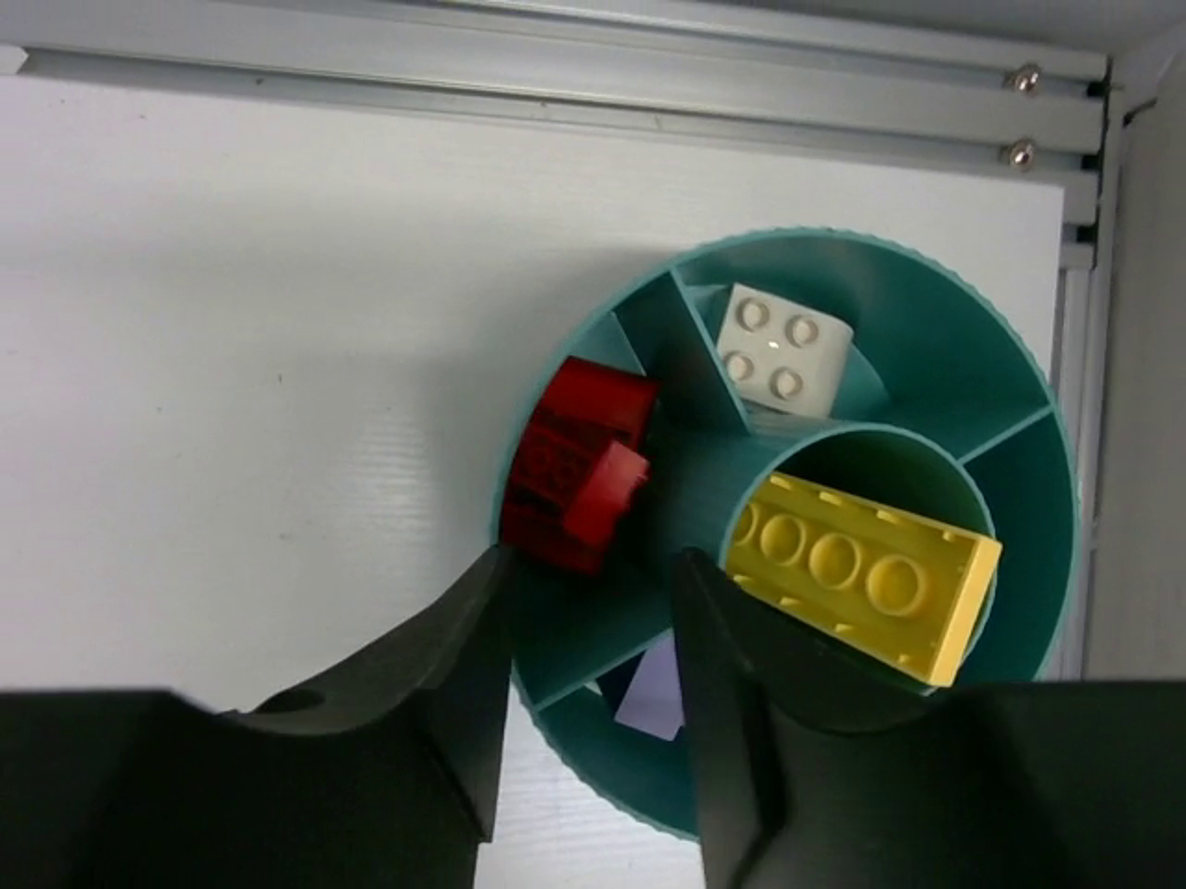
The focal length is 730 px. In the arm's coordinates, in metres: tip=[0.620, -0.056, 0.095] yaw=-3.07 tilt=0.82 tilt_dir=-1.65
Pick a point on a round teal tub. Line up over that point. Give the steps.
Round teal tub: at (946, 426)
Going straight down, the gripper lands at: (568, 528)
Offset right in the picture ≈ 0.106 m
Offset up in the picture ≈ 0.025 m
Picture right, in the arm's axes = (cos(yaw), sin(yaw)) = (cos(-3.07), sin(-3.07)) = (-0.997, -0.072)
Picture up, in the arm's axes = (-sin(yaw), cos(yaw)) = (0.072, -0.997)
Move = offset right × picture right + offset up × picture up = 0.106 × (-0.997, -0.072) + 0.025 × (0.072, -0.997) = (-0.104, -0.033) m
Goal = tip + move = (0.620, -0.056) + (-0.104, -0.033) = (0.516, -0.089) m
Distance to move = √((-0.104)² + (-0.033)²) = 0.109 m
Already lined up (within 0.02 m)? 0.109 ≥ 0.02, so no
